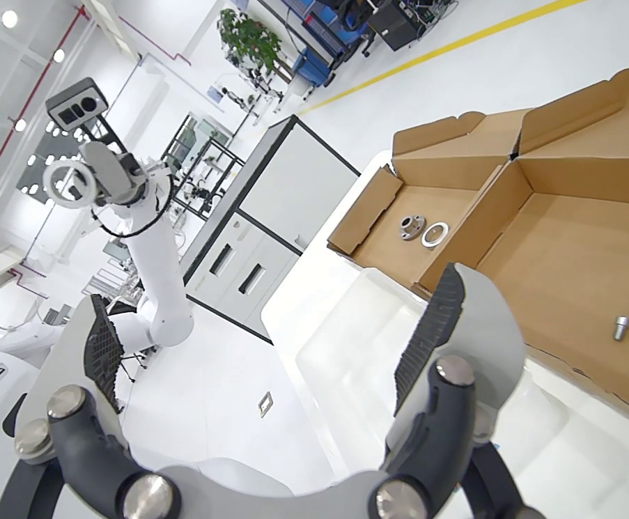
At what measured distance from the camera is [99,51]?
500.8cm

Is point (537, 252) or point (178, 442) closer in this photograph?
point (537, 252)

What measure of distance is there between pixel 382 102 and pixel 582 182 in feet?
11.149

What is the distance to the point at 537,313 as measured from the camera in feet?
1.303

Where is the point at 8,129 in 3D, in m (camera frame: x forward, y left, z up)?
(4.453, 4.547, 1.947)

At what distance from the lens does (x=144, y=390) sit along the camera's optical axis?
4.120 m

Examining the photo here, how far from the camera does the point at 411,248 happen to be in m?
0.640

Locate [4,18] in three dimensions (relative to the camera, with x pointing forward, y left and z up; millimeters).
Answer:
(3370, 3526, 2785)

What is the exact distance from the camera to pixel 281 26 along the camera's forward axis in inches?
196.30

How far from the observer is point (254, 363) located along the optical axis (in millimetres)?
2497

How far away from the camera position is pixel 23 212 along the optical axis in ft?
16.581

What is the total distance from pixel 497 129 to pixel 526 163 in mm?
327

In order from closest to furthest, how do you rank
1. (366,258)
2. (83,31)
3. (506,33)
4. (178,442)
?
1. (366,258)
2. (506,33)
3. (178,442)
4. (83,31)

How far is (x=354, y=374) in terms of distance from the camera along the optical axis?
0.560 m

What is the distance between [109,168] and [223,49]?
6.007 m

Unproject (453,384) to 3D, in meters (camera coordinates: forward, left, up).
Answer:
(0.076, -0.031, -0.028)

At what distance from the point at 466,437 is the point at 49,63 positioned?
264.02 inches

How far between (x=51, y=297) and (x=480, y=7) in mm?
7006

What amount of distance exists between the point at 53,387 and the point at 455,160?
2.063ft

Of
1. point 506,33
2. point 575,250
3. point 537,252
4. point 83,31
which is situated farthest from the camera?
point 83,31

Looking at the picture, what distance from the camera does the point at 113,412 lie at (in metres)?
0.075

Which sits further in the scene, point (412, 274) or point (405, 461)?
point (412, 274)
